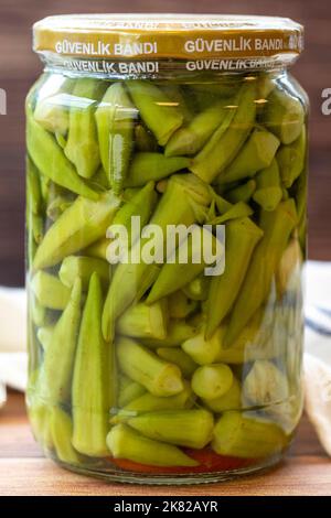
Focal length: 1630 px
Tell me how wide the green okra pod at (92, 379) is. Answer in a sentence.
I'd put it at 1.3 centimeters.

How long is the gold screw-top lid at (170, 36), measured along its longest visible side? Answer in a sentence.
I'd say 8.3 centimeters.

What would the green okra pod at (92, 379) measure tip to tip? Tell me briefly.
Best guess, 5.8 centimeters.

